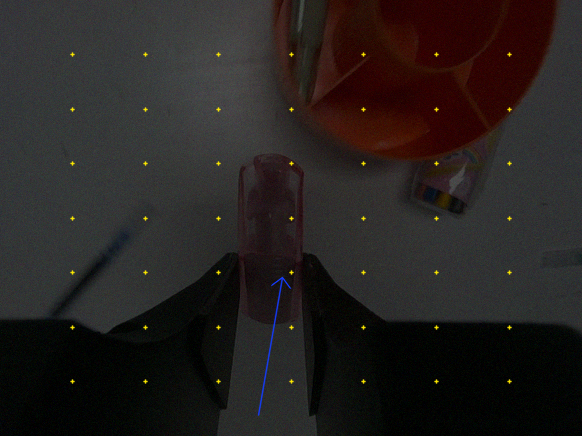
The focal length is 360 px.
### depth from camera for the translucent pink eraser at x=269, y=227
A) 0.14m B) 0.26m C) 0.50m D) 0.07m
A) 0.14m

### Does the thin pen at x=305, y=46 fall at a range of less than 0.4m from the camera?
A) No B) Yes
B) Yes

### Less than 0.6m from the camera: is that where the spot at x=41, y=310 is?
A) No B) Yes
B) Yes

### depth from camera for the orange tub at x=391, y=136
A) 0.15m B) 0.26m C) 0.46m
B) 0.26m

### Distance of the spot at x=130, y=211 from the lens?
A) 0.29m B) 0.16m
A) 0.29m

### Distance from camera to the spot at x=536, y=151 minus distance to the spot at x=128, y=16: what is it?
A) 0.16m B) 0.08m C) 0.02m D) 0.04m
D) 0.04m

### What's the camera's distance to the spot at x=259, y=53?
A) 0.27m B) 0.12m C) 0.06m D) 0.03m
A) 0.27m

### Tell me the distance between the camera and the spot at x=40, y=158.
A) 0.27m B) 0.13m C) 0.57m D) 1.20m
A) 0.27m

